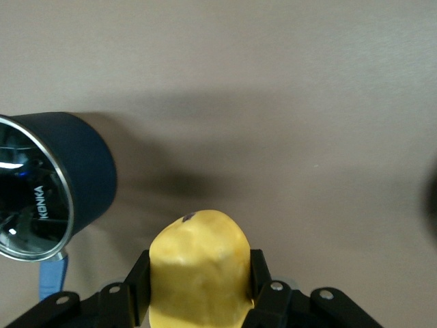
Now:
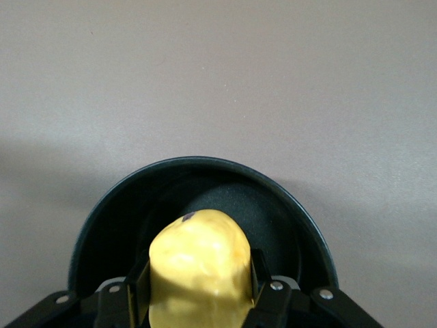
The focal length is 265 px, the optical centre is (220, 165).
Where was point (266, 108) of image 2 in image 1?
[62, 58]
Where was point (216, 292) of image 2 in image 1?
moved
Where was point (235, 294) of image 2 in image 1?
moved
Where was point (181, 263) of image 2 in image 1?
moved
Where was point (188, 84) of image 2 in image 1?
[9, 45]
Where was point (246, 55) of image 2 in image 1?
[37, 13]
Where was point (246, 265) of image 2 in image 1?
moved
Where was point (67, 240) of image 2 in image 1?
out of view
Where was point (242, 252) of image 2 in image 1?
moved
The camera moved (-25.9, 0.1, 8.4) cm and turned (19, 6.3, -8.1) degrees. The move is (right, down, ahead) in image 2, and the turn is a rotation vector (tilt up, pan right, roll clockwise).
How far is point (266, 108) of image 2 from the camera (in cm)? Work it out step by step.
In image 1: (62, 58)
Lens distortion: small
Without the rotation = (62, 58) rotated by (-19, -6.3, 8.1) degrees = (47, 125)
Parallax in x = 47 - 266 = -219 px
Pixels from centre = 47 - 220 = -173 px
Depth = (focal length * move right - pixels from centre * move ahead) / parallax = (265 * (-25.9) - (-173) * 8.4) / (-219) = (-6863.5 - (-1453.2)) / (-219) = -5410.3 / (-219) = 24.7 cm
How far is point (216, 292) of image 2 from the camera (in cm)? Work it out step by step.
In image 1: it moved, so can't triangulate
Depth ~ 12.3 cm
